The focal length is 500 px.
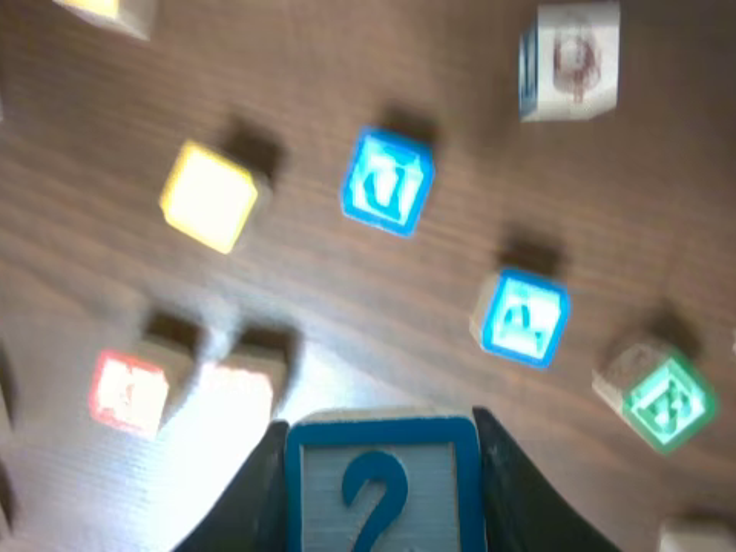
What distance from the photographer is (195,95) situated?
0.22 m

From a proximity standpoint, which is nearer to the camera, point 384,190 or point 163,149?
point 384,190

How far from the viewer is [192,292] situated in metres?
0.23

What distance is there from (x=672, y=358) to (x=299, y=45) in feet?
0.68

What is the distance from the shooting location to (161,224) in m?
0.23

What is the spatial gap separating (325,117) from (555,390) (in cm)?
16.6

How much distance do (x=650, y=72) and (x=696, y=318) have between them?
0.11 m

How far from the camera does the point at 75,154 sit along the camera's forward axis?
0.23 metres

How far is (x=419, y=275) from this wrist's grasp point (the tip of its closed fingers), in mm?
142

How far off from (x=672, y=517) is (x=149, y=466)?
261mm

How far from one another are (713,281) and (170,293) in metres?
0.25

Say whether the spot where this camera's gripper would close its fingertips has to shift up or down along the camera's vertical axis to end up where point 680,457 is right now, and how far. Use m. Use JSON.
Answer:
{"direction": "down", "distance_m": 0.053}

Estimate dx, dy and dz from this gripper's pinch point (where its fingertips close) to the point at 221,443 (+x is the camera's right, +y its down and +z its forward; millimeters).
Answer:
(-72, 49, 151)

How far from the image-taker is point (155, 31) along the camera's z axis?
8.55 inches

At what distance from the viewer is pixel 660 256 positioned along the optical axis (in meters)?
0.23

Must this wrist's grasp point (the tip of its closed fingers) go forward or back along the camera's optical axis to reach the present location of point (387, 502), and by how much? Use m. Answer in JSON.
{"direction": "back", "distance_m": 0.020}

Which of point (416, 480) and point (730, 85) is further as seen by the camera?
point (730, 85)

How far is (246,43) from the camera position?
217mm

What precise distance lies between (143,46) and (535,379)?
23.5cm

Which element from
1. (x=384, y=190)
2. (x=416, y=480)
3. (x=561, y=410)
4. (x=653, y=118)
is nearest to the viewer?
(x=416, y=480)

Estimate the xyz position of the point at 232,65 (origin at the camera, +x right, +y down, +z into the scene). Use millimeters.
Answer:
(-60, -93, 218)

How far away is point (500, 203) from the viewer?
0.735 feet

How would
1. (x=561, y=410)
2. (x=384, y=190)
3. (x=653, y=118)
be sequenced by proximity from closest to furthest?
(x=384, y=190) → (x=653, y=118) → (x=561, y=410)

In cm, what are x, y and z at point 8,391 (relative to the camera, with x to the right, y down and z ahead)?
(-18.0, 5.8, 24.6)

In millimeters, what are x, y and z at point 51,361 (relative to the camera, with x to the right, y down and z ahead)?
(-156, 42, 243)

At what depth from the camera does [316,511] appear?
7.5 centimetres

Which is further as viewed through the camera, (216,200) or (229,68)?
(229,68)
